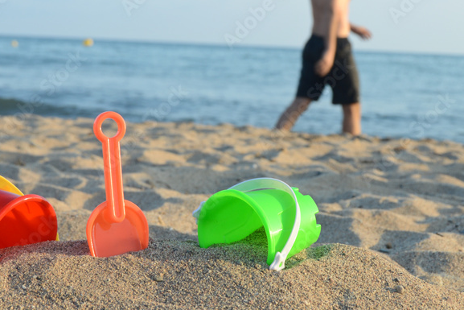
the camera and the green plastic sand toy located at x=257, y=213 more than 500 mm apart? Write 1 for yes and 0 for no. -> 1
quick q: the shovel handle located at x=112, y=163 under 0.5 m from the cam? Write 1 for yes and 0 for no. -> 0
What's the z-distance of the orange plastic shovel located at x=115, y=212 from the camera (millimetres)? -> Relative to the camera, the orange plastic shovel located at x=115, y=212 sits at a depth of 1050 mm.
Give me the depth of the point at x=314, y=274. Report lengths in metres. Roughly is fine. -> From the viewpoint of this photo, the point at x=314, y=274 is 1.04 m away.
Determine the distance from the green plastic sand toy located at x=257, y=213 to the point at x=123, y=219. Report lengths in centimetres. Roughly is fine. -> The distance separating the green plastic sand toy located at x=257, y=213 and the point at x=123, y=219 is roughly 18 cm.
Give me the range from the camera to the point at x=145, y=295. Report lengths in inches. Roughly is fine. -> The distance from the camera to the point at x=145, y=295 is 39 in.
